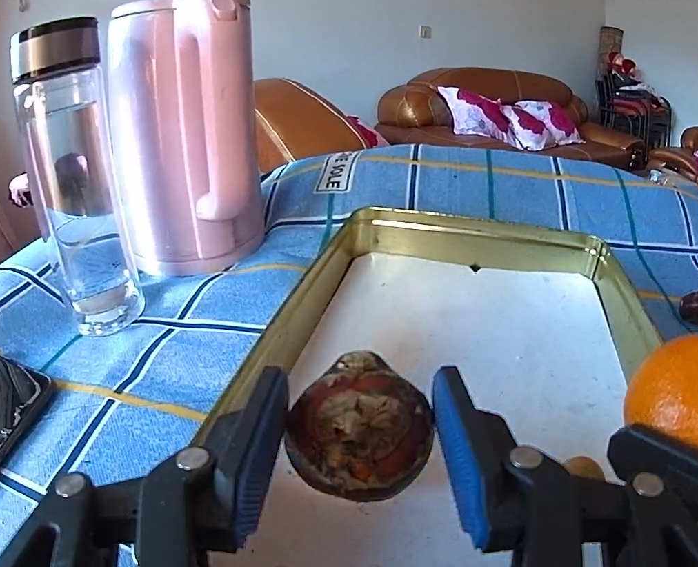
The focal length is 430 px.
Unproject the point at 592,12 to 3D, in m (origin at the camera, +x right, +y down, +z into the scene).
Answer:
(2.463, -2.745, 3.102)

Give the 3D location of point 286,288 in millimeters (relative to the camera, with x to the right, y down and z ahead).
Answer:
(-46, 4, 310)

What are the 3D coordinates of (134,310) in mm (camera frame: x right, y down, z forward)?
(-161, 21, 287)

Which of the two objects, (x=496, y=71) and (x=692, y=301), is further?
(x=496, y=71)

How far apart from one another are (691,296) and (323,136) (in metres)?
1.107

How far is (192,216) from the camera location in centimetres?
31.5

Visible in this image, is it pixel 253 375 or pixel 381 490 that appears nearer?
pixel 381 490

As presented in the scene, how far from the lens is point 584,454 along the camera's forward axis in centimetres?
17.1

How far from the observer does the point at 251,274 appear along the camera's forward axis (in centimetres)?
32.7

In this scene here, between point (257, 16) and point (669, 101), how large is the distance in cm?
379.5

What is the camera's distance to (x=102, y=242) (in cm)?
25.2

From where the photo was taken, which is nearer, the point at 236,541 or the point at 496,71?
the point at 236,541

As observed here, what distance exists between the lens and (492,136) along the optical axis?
7.312 ft

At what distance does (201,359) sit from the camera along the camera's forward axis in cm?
24.4

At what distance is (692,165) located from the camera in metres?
2.347

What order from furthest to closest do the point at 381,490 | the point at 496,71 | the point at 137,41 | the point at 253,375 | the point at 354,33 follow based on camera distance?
the point at 496,71 → the point at 354,33 → the point at 137,41 → the point at 253,375 → the point at 381,490

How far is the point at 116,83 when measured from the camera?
0.865ft

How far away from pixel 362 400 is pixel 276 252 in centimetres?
26.4

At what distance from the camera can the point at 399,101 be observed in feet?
8.030

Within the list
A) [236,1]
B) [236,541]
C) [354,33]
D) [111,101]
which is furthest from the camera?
[354,33]

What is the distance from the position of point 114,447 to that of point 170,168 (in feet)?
0.669

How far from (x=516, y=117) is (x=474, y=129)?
0.411m

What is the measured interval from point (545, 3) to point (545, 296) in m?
3.876
